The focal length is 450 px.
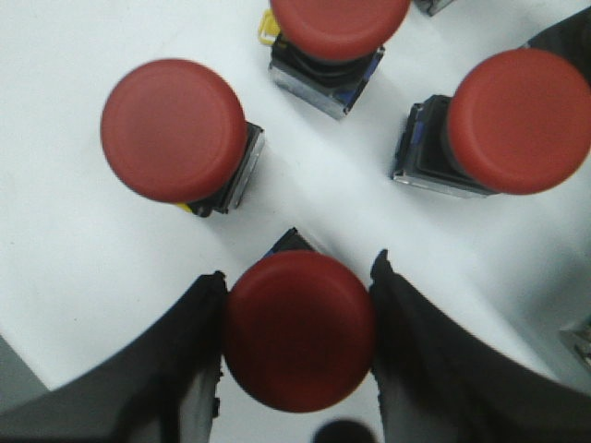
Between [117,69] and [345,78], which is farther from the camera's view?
[117,69]

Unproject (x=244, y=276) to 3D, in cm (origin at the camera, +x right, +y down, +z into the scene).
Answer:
(-1.3, 1.9, 11.2)

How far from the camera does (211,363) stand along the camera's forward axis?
0.347 ft

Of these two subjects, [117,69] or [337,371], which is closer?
[337,371]

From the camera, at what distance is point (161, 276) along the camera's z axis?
193mm

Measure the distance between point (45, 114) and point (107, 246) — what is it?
6.2 centimetres

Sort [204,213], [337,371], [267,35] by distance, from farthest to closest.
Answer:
[267,35] → [204,213] → [337,371]

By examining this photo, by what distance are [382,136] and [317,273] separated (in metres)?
0.103

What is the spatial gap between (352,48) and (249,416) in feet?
0.501

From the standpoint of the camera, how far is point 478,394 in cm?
6.4

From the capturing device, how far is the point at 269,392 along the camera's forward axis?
4.18 inches

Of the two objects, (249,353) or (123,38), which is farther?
(123,38)

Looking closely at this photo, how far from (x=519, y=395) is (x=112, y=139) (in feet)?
0.349

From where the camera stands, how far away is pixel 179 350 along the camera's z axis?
8.0 cm

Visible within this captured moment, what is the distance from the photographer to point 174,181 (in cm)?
11.9

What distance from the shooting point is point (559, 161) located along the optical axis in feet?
0.390

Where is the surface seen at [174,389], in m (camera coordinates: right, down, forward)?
(-0.021, 0.032, 0.077)

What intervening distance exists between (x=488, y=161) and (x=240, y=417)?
144 millimetres

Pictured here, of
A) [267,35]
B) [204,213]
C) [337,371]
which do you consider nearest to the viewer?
[337,371]

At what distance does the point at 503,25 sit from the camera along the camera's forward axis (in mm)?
196

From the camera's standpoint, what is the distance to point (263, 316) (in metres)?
0.107

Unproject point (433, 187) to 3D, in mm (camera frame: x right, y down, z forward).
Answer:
(56, -5, 184)

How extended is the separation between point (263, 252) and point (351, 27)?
0.105 m
